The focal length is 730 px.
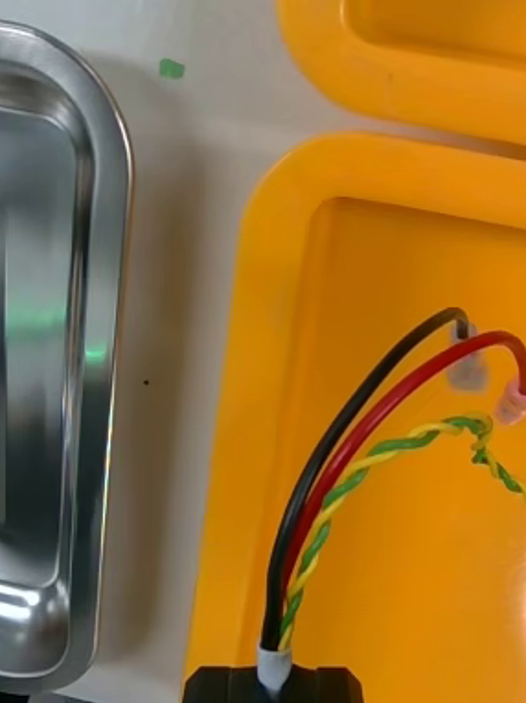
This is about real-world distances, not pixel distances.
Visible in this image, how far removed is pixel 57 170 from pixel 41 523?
0.148m

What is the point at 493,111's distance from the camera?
15.9 centimetres

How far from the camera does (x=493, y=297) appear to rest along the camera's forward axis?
0.791 ft

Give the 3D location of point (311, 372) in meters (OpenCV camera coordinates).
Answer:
(0.017, 0.007, 0.261)

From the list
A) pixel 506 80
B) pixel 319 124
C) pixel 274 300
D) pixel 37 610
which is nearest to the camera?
pixel 506 80

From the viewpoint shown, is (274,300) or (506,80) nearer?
(506,80)

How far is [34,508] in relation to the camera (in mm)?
304

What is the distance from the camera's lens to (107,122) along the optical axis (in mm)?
208

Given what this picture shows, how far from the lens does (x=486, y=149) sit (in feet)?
0.570

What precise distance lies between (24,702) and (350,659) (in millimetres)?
467

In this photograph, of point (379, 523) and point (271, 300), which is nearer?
point (271, 300)

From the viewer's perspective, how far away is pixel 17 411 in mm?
288

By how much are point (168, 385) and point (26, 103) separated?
0.360ft

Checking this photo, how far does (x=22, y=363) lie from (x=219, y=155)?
11.1 centimetres

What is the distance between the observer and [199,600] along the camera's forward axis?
0.731 feet

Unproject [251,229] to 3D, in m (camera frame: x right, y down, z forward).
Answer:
(-0.003, -0.030, 0.175)

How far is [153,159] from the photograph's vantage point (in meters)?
0.243

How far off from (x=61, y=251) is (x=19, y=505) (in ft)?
0.372

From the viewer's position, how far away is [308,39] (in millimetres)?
158

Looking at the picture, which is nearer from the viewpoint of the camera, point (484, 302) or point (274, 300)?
point (274, 300)

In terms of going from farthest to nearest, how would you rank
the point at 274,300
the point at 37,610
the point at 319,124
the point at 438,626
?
the point at 37,610 → the point at 438,626 → the point at 319,124 → the point at 274,300

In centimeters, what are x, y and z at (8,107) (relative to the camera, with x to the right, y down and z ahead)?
(-8.5, -8.2, 24.2)

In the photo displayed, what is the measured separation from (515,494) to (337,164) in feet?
0.517
